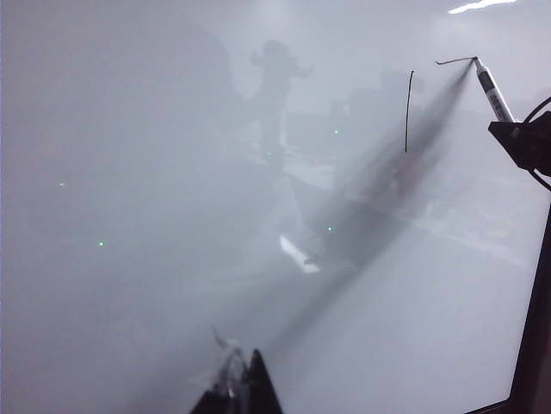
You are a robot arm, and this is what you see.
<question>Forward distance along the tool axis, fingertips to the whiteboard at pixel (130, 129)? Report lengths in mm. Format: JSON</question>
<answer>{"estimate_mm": 271}</answer>
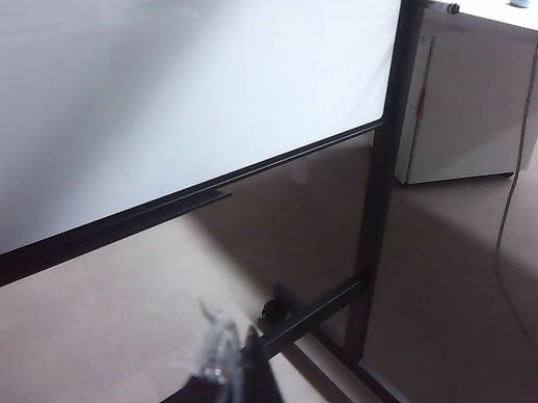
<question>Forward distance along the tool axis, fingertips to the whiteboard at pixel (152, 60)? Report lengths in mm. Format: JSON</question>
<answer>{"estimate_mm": 375}</answer>
